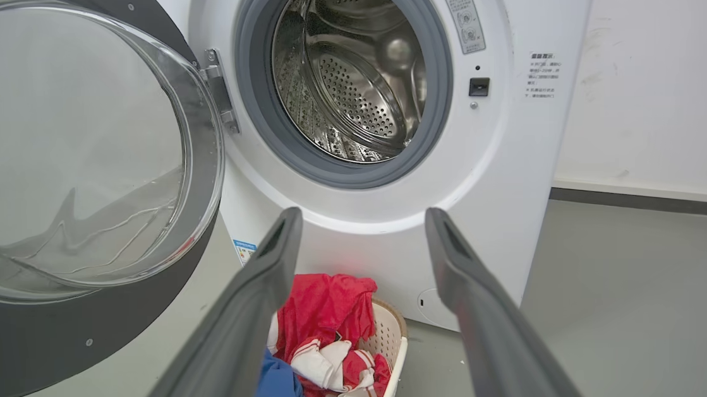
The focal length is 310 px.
What distance is the point at (634, 26) from the camera at?
Options: 116.3 cm | 69.5 cm
69.5 cm
Where along the depth axis is the point at (463, 31), counting from the camera?
Options: 35.0 cm | 53.3 cm | 81.1 cm | 23.0 cm
35.0 cm
The point at (311, 387) is how far from the point at (606, 16)?
Options: 101.8 cm | 168.7 cm
101.8 cm
How far off is the point at (308, 358) from whoever took this picture?
Options: 96.4 cm | 184.4 cm | 352.8 cm | 50.4 cm
50.4 cm
Along the viewing direction, how far away is the point at (606, 16)?
Options: 34.9 cm | 70.9 cm
70.9 cm
